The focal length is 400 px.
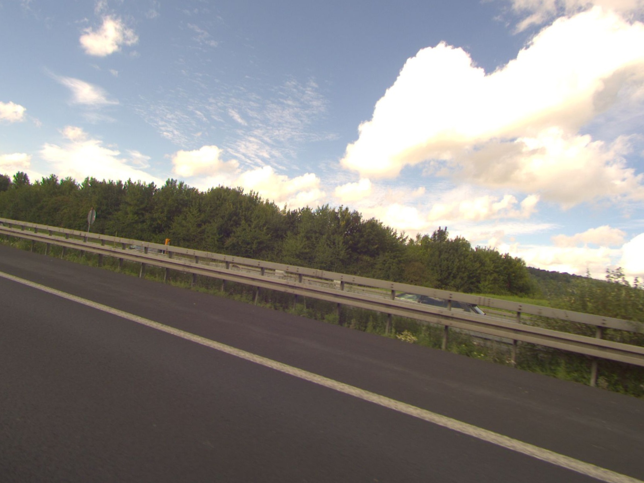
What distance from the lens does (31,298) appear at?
702 cm

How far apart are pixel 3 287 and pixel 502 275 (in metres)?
66.1

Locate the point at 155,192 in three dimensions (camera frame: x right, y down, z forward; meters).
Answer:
(-28.92, -8.12, 68.13)

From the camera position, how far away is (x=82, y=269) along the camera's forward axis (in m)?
12.6

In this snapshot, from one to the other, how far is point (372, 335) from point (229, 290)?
18.1 feet

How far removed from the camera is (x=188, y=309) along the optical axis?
8.18 meters

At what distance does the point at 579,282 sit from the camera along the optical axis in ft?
26.4

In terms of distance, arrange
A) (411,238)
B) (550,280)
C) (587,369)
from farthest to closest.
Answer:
(411,238), (550,280), (587,369)

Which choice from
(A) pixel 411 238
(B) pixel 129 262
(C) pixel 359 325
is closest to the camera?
(C) pixel 359 325

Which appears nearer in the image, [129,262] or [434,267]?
[129,262]

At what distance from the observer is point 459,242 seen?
63.3 meters

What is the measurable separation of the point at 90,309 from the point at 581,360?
9.07m

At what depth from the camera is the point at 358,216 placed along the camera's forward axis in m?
59.7

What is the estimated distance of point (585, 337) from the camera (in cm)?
727

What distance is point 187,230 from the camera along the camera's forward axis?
62.0m

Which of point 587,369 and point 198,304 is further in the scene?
point 198,304

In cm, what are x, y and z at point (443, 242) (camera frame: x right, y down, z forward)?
(1830, 13, 6095)

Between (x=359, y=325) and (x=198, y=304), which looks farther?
(x=359, y=325)

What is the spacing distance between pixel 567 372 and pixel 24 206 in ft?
294

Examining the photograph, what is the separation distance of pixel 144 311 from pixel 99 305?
2.77 feet

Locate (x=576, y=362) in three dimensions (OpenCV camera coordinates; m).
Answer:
(4.88, 2.24, 7.78)

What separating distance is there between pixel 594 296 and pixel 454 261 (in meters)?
53.3

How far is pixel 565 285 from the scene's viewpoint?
7971 mm
